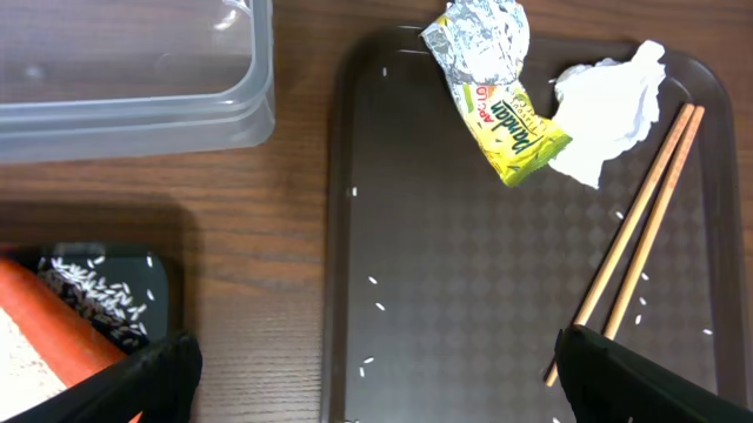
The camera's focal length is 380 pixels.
sideways and vertical correction to aim the gripper at the carrot at (77, 351), in cm?
Answer:
left by 16.6 / down by 8.9
Distance from the end of the fingers to the white tissue at (607, 92), please. Give it in cm.
Answer:
26.2
You're trying to reach the brown serving tray at (479, 252). Move left or right?
Answer:
right
How far forward of the tool tip is the carrot at (77, 351), along the tool axis, in cm?
Answer:
8.2
